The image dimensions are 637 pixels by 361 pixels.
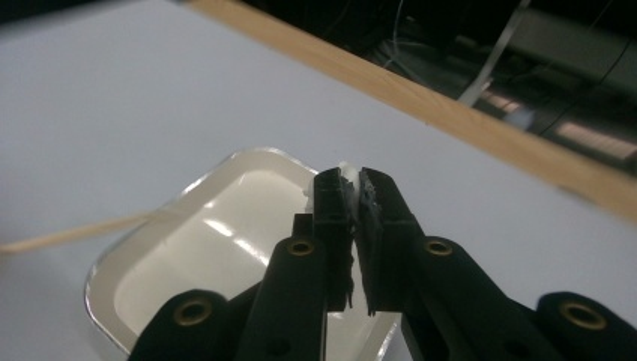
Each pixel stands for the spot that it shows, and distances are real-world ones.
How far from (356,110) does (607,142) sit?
1.633m

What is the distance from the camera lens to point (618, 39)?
122.4 centimetres

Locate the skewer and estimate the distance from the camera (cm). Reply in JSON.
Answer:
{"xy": [74, 230], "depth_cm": 20.7}

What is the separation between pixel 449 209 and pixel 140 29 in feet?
1.289

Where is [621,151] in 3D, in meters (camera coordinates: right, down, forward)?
(1.285, -0.123, 1.375)

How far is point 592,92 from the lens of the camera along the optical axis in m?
1.631

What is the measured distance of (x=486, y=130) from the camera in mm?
358

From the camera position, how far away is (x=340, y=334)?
0.181 metres

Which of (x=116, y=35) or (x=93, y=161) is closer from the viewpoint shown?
(x=93, y=161)

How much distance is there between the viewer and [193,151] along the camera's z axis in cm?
26.4

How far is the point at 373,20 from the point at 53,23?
1.447 meters

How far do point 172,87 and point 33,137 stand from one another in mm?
116

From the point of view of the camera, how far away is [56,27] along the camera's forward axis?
365 mm

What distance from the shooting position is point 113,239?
0.206 m

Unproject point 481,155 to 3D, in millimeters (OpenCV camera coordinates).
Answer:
(151, -23, 300)

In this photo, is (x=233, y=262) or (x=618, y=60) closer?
(x=233, y=262)

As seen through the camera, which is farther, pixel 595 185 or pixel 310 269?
pixel 595 185

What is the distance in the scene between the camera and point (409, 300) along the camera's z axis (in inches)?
2.92
